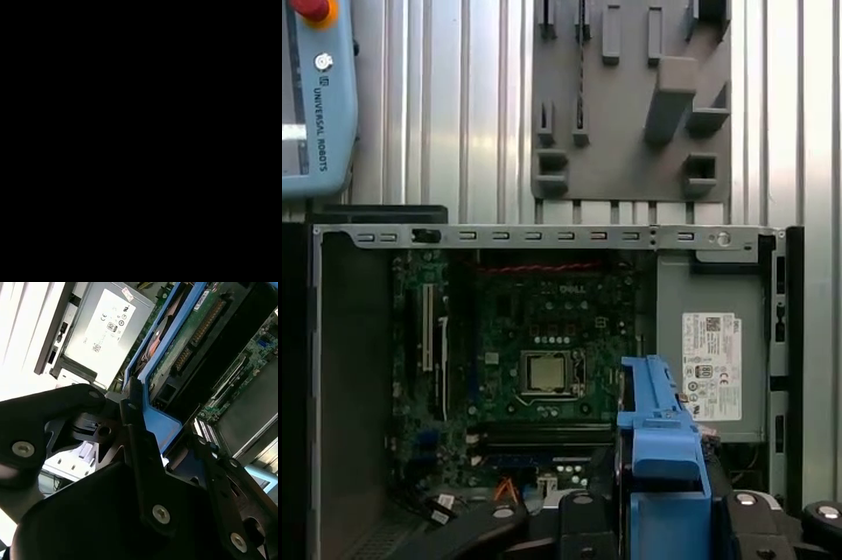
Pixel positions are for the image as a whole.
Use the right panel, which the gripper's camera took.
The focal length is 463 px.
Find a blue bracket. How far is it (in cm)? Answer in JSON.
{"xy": [662, 433], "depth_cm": 13.3}
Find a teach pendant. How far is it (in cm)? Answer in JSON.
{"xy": [302, 94], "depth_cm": 43.7}
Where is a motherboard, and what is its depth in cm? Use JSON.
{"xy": [546, 351], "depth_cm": 46.4}
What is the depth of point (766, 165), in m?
0.492
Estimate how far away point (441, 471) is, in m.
0.459
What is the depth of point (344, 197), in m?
0.471
